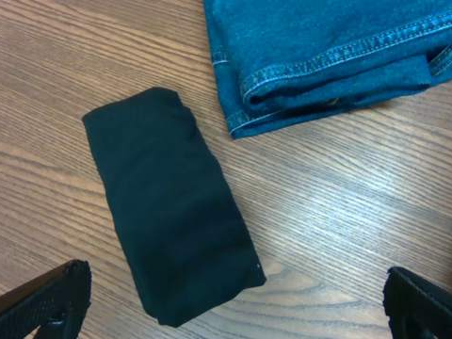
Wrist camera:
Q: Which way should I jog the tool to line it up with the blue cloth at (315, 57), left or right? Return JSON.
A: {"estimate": "right"}
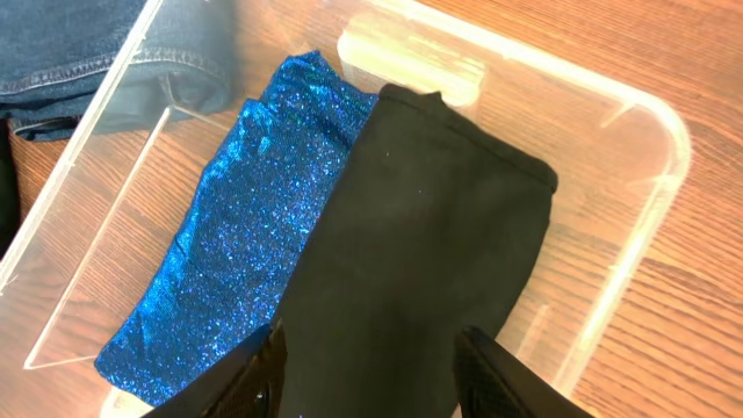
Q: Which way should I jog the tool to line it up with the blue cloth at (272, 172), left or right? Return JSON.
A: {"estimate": "left"}
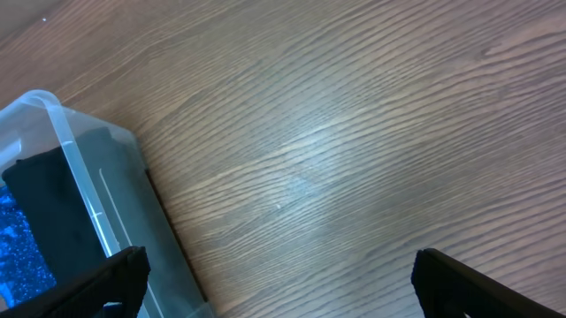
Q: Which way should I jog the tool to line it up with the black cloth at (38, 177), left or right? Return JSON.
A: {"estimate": "left"}
